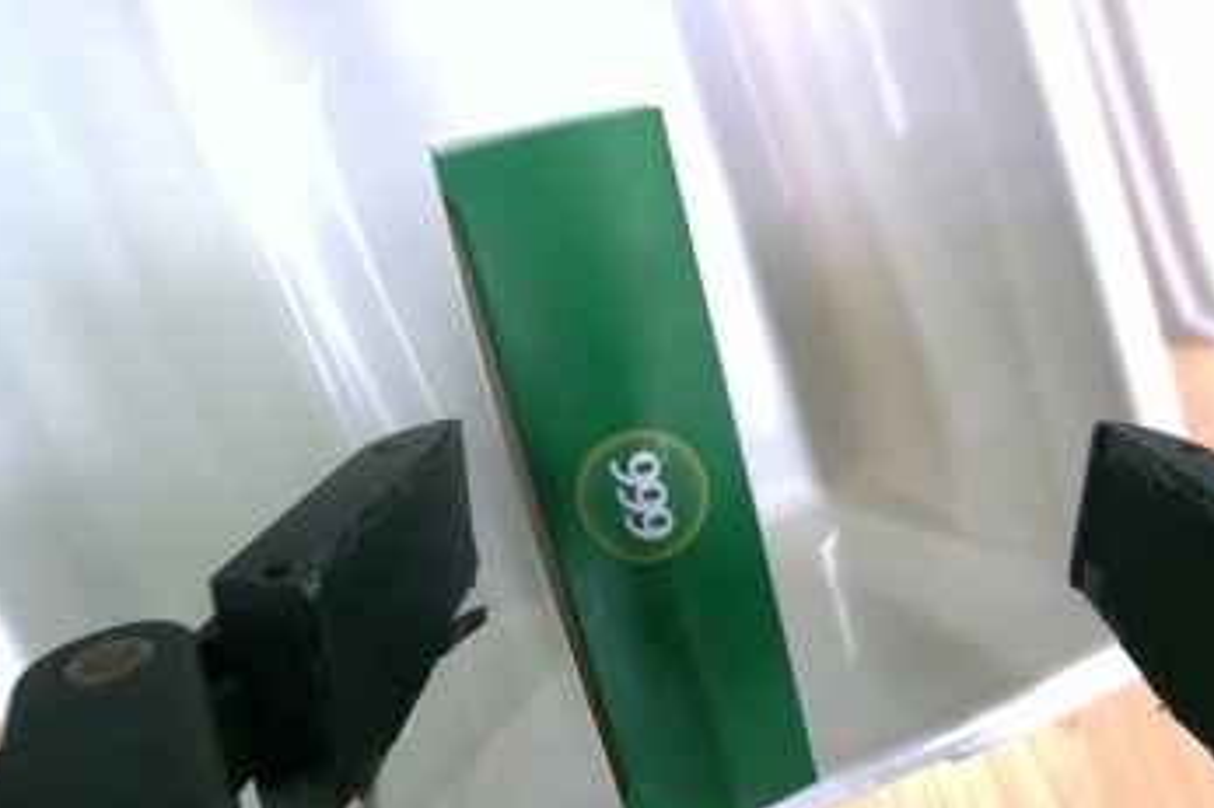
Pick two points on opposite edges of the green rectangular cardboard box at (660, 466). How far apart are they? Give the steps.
Physical size ≈ 2.7 cm
Edge pixels: (535, 497), (739, 447)
Apparent size = √((739 - 535)² + (497 - 447)²) = 210 px
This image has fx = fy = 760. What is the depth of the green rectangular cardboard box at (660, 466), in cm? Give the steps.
Distance from the camera = focal length × physical size / apparent size = 760 × 2.7 / 210 = 9.8 cm
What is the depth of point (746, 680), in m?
0.103
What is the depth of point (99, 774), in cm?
4.9
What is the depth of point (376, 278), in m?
0.222
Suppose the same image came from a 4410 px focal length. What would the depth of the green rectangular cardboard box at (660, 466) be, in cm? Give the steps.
Distance from the camera = focal length × physical size / apparent size = 4410 × 2.7 / 210 = 56.7 cm
